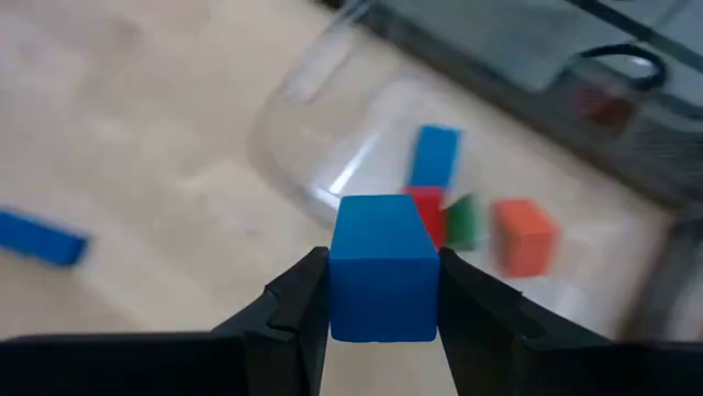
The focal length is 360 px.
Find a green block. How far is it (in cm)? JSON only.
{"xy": [464, 219], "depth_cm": 24.0}
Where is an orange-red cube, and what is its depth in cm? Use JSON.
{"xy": [521, 237], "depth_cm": 24.7}
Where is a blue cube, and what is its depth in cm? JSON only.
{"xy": [383, 265], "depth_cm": 9.4}
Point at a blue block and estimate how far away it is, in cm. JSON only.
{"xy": [436, 154], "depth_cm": 26.7}
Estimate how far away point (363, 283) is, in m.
0.095
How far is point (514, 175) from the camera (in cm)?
29.0
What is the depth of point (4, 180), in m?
0.279
